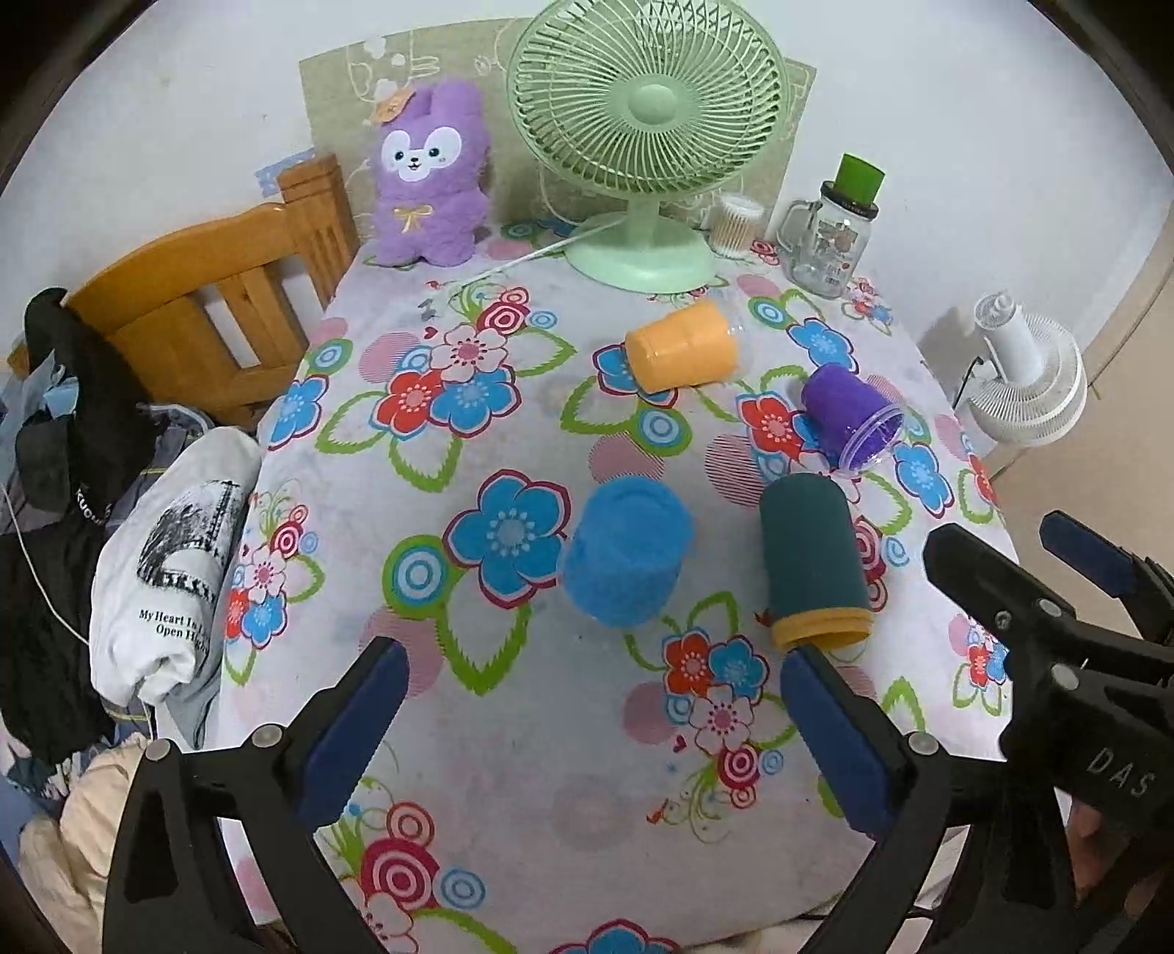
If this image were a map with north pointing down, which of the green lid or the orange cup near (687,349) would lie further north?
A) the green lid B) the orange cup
B
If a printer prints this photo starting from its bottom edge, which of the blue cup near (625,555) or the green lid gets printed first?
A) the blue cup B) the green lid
A
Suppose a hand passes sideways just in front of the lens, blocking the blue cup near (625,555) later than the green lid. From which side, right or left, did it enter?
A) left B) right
B
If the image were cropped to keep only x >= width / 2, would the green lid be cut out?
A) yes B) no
B
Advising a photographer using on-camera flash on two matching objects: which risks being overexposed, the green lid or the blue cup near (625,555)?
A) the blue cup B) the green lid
A
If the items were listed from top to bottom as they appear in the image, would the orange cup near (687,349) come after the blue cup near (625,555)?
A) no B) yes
A
